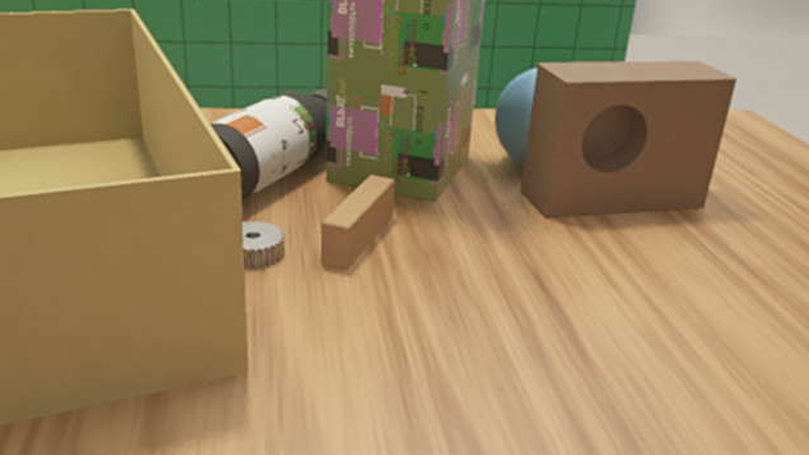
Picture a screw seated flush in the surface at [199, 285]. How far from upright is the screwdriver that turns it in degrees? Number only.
90

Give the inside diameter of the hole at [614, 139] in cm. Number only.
4

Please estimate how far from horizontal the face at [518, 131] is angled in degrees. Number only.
88

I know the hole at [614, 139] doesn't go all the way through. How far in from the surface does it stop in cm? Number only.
2

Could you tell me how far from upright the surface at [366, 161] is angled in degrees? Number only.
0

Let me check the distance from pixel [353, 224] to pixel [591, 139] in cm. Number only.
16

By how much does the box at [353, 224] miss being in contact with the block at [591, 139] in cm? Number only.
9

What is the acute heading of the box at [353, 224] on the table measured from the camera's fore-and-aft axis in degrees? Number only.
18

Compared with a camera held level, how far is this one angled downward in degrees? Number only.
26

